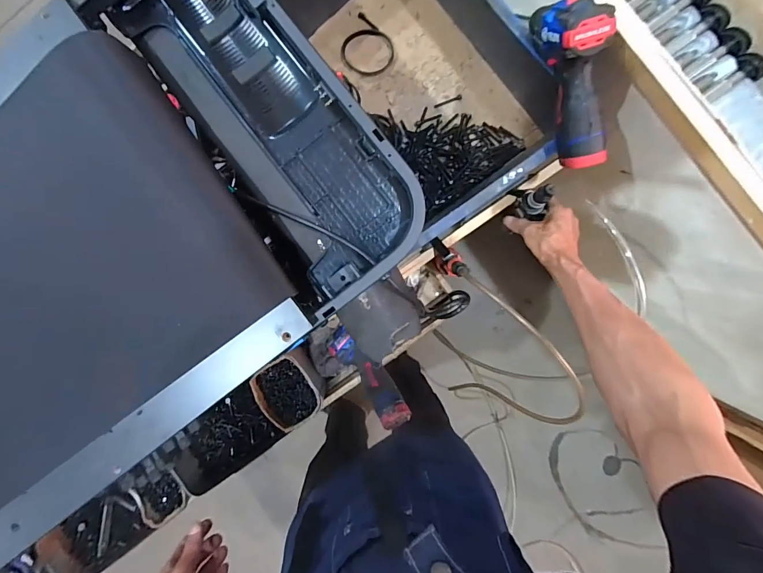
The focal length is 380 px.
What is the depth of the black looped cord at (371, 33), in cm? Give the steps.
Endpoints: (360, 11), (372, 77)
Real span ~ 13.1 cm
Span in the image = sqrt((372 - 360)**2 + (77 - 11)**2) = 67 px
Distance = focal length * real span / span in the image = 380 * 13.1 / 67 = 74.3 cm
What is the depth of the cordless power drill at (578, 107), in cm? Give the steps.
Endpoints: (559, 0), (604, 162)
Real span ~ 22.5 cm
Span in the image = sqrt((604 - 559)**2 + (162 - 0)**2) = 168 px
Distance = focal length * real span / span in the image = 380 * 22.5 / 168 = 50.9 cm
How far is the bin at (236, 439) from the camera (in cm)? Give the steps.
Endpoints: (177, 474), (262, 411)
Real span ~ 20.5 cm
Span in the image = sqrt((262 - 177)**2 + (474 - 411)**2) = 106 px
Distance = focal length * real span / span in the image = 380 * 20.5 / 106 = 73.5 cm
